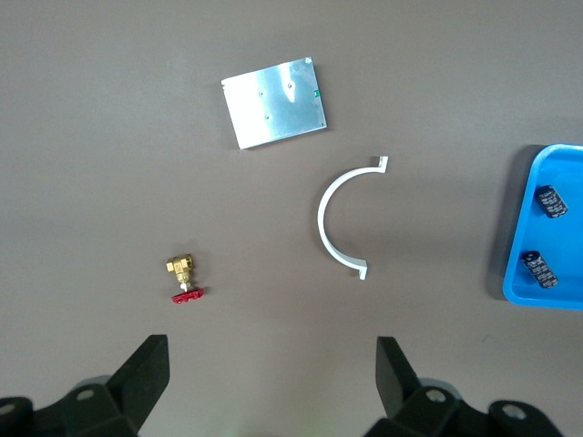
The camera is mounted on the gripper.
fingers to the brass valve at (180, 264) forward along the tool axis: 40.4 cm
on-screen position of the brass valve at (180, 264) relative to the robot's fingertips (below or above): above
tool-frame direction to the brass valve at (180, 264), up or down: down
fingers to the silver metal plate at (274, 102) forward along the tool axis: 35.5 cm
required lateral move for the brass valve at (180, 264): left
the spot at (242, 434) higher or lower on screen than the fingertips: lower
